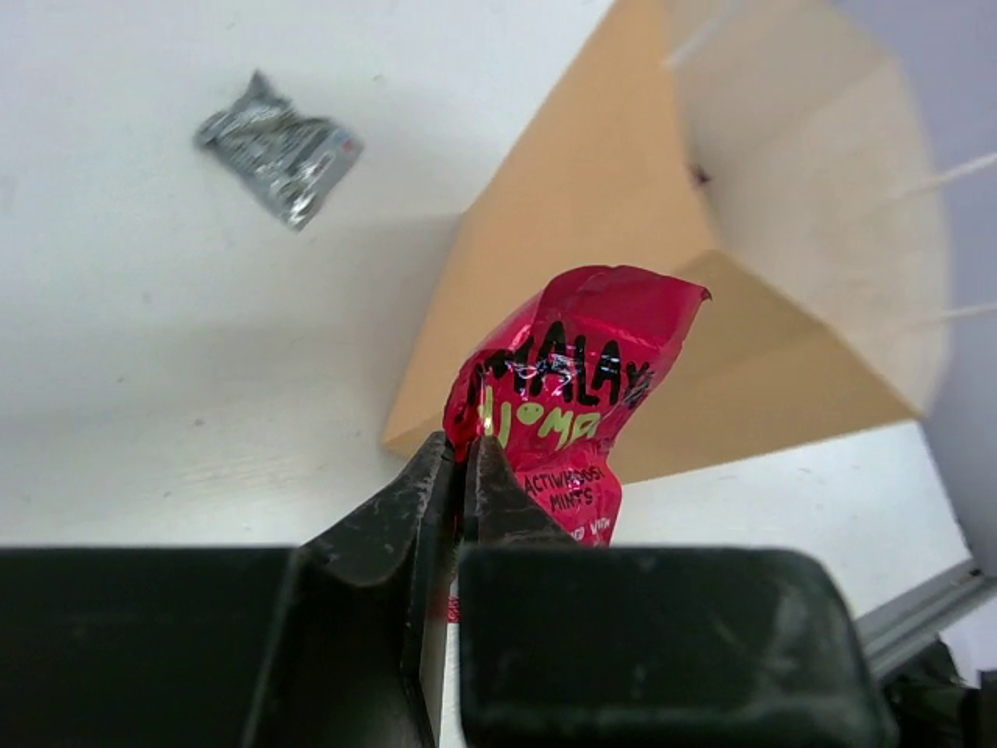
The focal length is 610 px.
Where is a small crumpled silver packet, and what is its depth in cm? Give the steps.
Pixel: (282, 144)
Endpoints: (229, 107), (332, 189)
Span in pixels = sqrt((332 - 229)^2 + (189 - 107)^2) = 132 px
Actual span ≈ 8.7 cm
Distance = focal length * actual span / span in pixels = 610 * 8.7 / 132 = 40.2 cm
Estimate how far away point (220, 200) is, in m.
0.399
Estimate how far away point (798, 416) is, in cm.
23.8
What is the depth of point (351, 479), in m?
0.386
